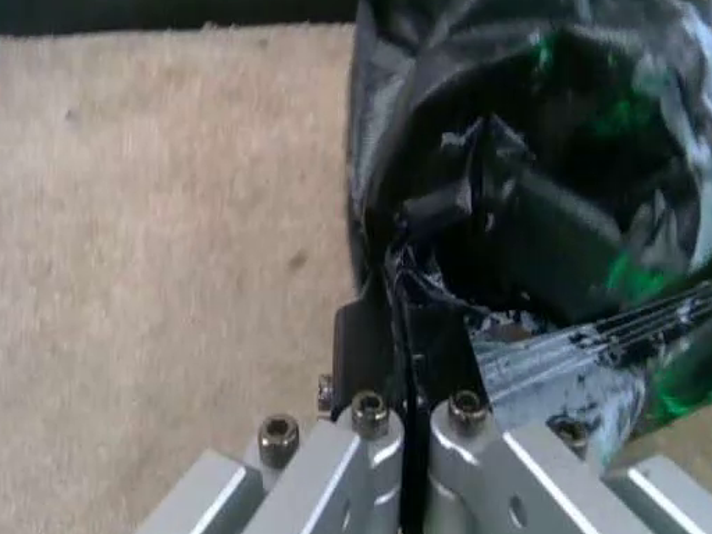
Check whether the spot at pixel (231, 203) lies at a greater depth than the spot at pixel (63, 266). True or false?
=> True
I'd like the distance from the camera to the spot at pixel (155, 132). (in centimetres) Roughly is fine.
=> 50 cm
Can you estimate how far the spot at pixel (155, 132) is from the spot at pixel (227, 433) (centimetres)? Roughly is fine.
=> 29 cm
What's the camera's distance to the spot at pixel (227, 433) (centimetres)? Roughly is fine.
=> 34 cm
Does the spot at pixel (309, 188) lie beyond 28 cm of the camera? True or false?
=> True
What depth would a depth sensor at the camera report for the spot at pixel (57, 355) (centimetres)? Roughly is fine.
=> 35 cm
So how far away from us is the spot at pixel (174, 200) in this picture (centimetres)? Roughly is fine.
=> 45 cm
